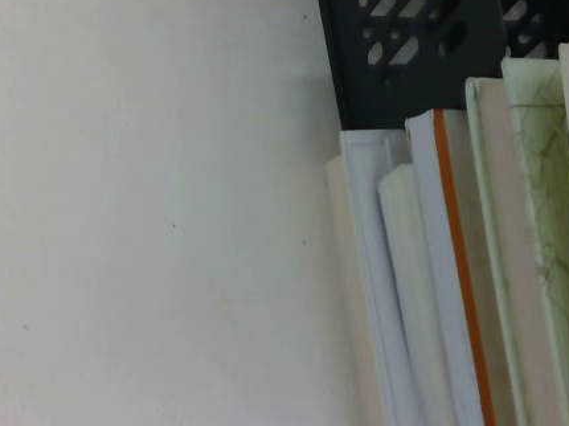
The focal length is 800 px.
Work out how far the surface at (369, 299) is from the surface at (322, 207). I need it in cm. Tell me briefly. Answer: Around 6.1 centimetres.
What depth does the camera see the surface at (35, 31) at? I need it in cm. Tell me briefly. Answer: Roughly 30.2 centimetres.
Who's farther from the camera here, the surface at (322, 207) or the surface at (369, 299)? Tell me briefly. Answer: The surface at (322, 207), by depth.
Depth of the surface at (220, 228) from the viewer? I need it in cm. Answer in a sentence. Answer: It's roughly 32.3 centimetres from the lens.
I want to know how far the surface at (416, 17) is from the camera. I need it in cm. Tell me briefly. Answer: About 32.6 centimetres.
